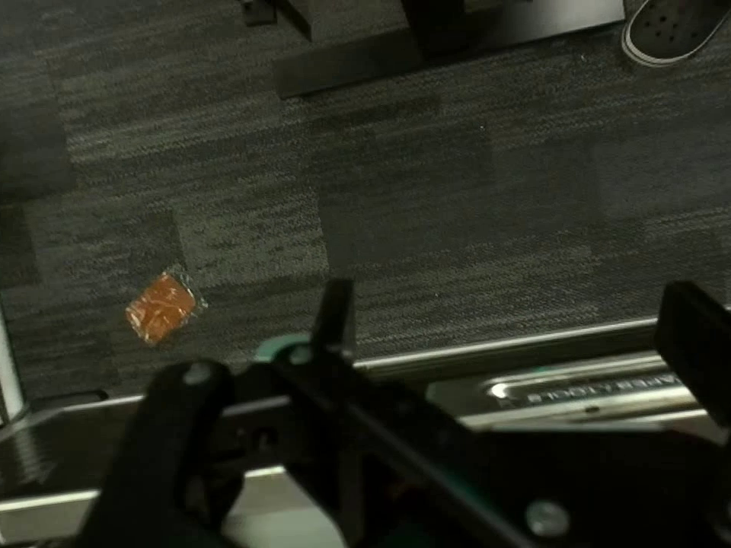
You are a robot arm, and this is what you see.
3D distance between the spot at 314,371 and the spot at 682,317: 10.0 centimetres
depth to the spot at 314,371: 11.0 centimetres
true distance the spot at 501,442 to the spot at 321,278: 99.6 centimetres
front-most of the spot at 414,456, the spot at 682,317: the spot at 414,456
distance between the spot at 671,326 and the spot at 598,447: 7.8 centimetres
